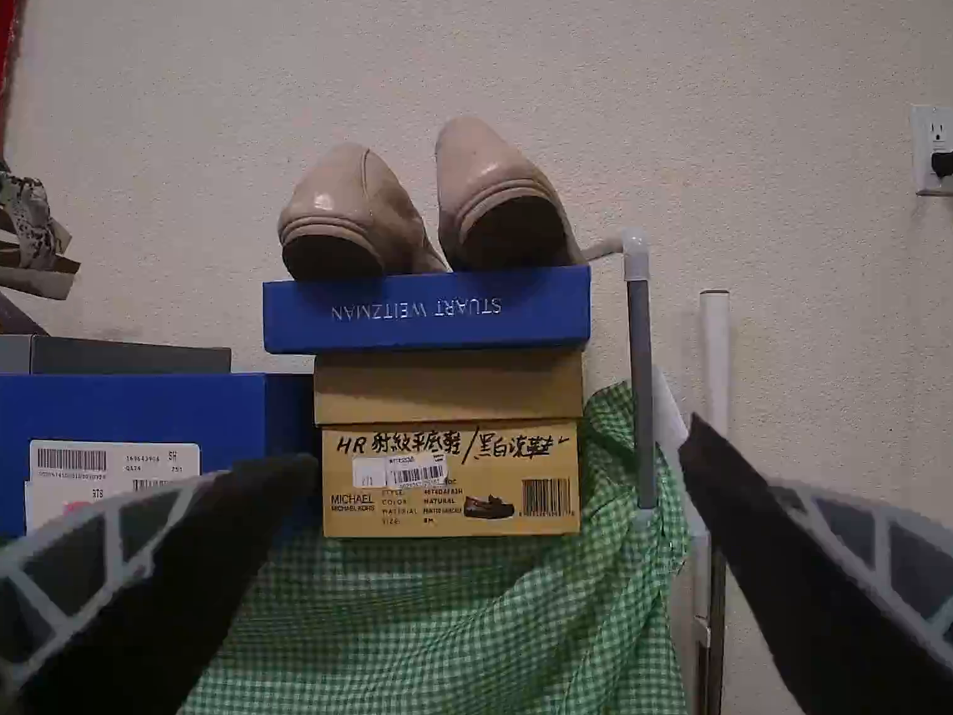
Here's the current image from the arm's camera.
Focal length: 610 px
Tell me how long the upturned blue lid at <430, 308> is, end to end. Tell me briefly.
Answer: The real-world length of the upturned blue lid at <430, 308> comes to approximately 167 mm.
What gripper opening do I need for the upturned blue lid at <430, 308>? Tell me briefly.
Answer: The width across the upturned blue lid at <430, 308> works out to 37 mm.
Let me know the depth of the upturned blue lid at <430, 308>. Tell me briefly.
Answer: From the lens, the upturned blue lid at <430, 308> is about 296 mm away.
